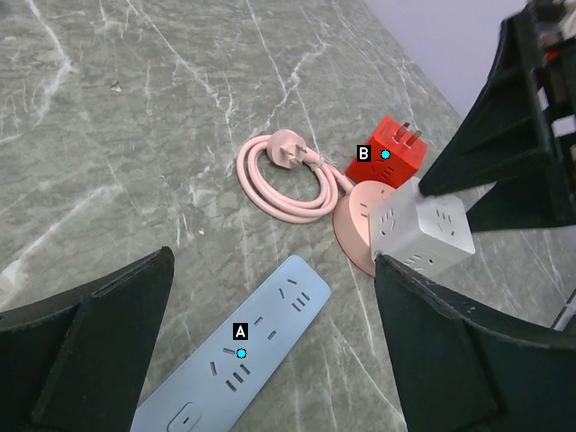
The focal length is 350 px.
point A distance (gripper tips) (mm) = 94
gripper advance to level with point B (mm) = 201
